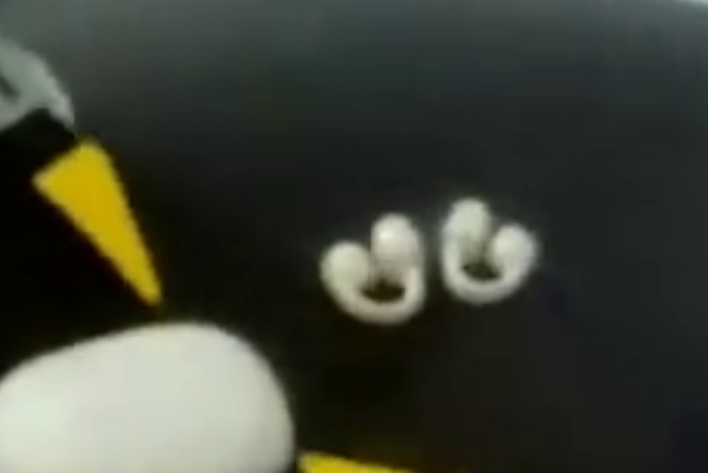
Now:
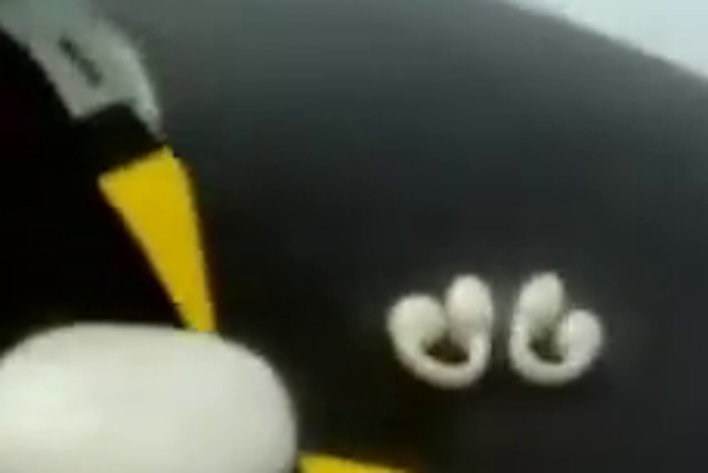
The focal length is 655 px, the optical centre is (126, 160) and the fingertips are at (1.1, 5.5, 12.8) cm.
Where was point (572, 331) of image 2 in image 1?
[504, 248]
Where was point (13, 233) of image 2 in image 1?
out of view
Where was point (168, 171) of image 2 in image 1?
[94, 162]
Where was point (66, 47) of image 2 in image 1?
out of view
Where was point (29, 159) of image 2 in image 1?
out of view
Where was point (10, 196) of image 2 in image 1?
out of view
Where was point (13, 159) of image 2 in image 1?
out of view
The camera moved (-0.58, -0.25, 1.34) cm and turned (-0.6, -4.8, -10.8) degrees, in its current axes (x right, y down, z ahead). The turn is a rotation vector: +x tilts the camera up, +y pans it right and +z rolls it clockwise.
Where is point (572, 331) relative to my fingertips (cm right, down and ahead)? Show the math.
In image 1: (504, 248)
Lens distortion: too large to triangulate
Depth ~ 13.7 cm
Right of the camera ~ 11.6 cm
Down from the camera ~ 4.4 cm
Offset = (right, down, depth) - fingertips = (11.6, 4.4, 13.7) - (1.1, 5.5, 12.8) = (10.5, -1.1, 0.9) cm
Between the fingers? no
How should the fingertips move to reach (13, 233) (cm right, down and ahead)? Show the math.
In image 1: out of view, so can't triangulate
Depth ~ 17.3 cm
Right of the camera = (x - centre x) * depth / focal length = (13 - 126) * 17.3 / 655 = -3.0 cm
Down from the camera = (y - centre y) * depth / focal length = (233 - 160) * 17.3 / 655 = 1.9 cm
Offset = (right, down, depth) - fingertips = (-3.0, 1.9, 17.3) - (1.1, 5.5, 12.8) = (-4.1, -3.6, 4.5) cm
Between the fingers? no
